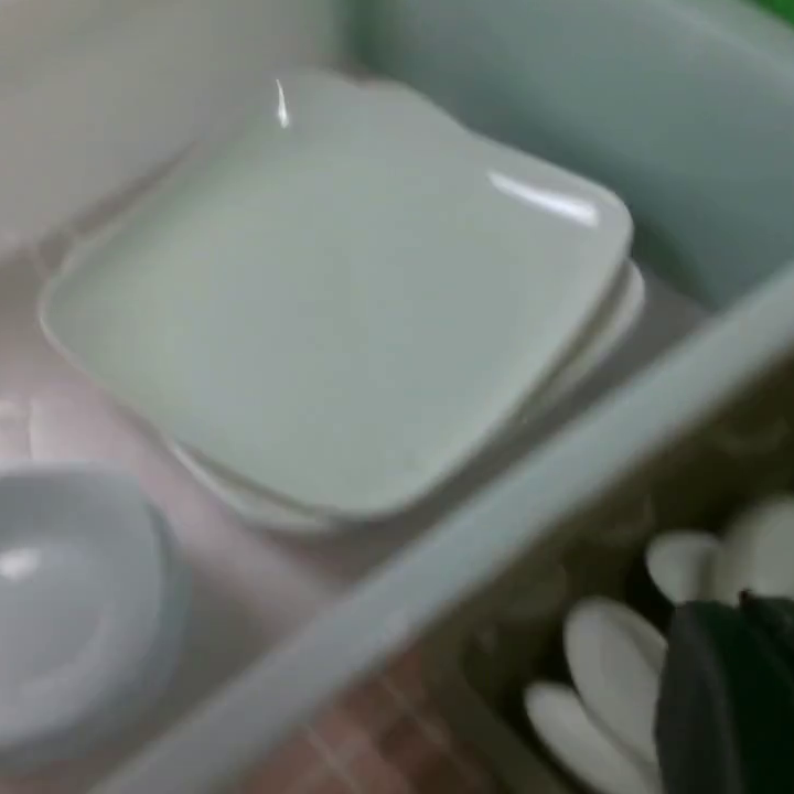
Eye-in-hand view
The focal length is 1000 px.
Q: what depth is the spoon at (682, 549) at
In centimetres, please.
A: 39
